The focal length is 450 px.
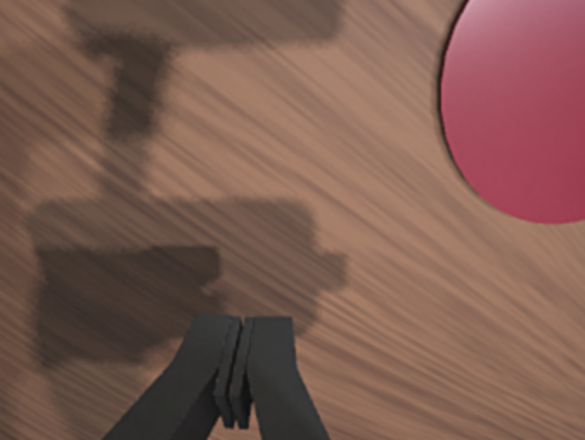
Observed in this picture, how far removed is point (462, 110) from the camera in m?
0.125

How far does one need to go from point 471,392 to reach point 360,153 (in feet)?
0.463

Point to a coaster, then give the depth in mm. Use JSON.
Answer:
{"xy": [566, 78], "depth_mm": 116}

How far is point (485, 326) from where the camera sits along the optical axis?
177 mm

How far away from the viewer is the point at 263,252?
0.528 feet

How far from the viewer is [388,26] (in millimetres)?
117

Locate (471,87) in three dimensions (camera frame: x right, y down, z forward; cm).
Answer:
(5.2, -3.8, 12.1)

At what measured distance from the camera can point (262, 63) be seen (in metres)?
0.125

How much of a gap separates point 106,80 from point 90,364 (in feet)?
0.474

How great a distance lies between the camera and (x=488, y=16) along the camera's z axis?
0.109 metres

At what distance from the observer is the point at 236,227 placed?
6.15 inches

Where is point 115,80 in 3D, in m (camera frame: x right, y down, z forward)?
(-0.056, -0.042, 0.130)

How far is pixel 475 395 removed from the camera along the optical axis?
204 mm
